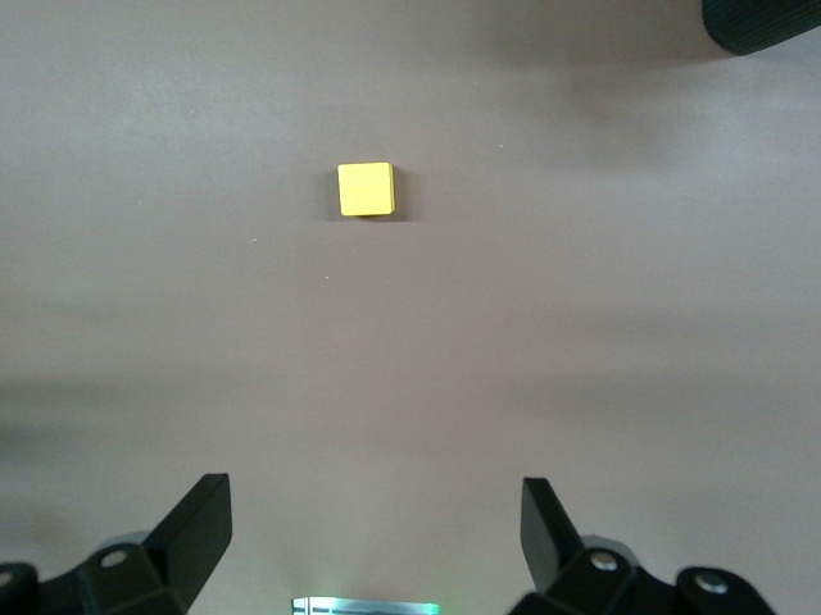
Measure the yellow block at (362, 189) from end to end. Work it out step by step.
True size ≈ 5.1 cm
Edge pixels: (340, 191), (393, 187)
Size in pixels = √((393 - 340)² + (191 - 187)²) = 53 px
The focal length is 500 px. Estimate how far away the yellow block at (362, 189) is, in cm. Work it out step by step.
Distance = focal length · true size / size in pixels = 500 · 5.1 / 53 = 48.1 cm
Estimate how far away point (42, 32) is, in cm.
50.5
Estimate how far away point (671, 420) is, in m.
0.575
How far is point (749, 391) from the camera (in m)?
0.563
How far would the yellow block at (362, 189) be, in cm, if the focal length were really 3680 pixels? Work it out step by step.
Distance = focal length · true size / size in pixels = 3680 · 5.1 / 53 = 354.1 cm
